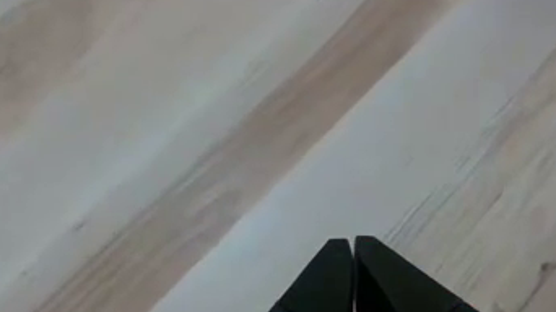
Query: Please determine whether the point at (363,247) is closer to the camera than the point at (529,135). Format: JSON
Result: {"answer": true}
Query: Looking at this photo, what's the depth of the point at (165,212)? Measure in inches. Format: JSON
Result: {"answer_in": 8}
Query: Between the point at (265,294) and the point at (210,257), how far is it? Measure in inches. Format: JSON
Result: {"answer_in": 1}
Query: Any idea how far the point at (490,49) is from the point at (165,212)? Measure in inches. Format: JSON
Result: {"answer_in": 6}
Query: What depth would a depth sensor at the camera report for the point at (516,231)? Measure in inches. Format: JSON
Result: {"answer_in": 8}
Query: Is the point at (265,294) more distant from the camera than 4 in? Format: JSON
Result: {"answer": true}
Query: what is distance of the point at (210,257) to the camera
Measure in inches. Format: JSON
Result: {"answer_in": 8}
